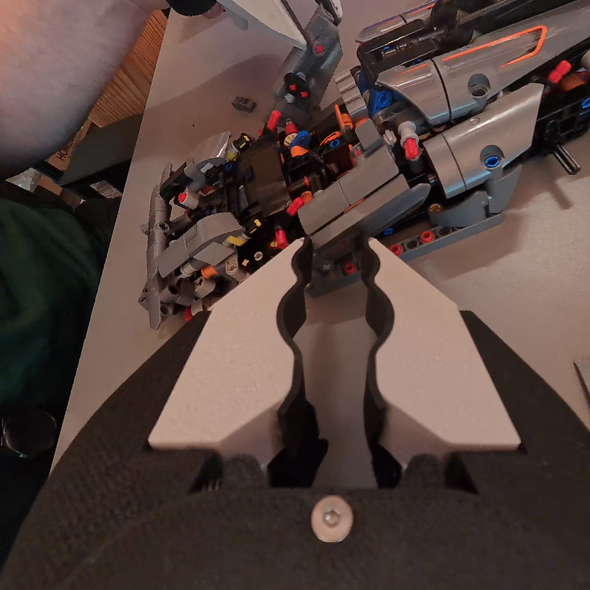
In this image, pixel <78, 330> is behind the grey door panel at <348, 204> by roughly 0.15 m.
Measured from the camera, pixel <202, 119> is 0.31 m away.
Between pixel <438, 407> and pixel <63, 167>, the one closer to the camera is pixel <438, 407>.
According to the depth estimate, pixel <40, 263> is 0.29 m from the camera.
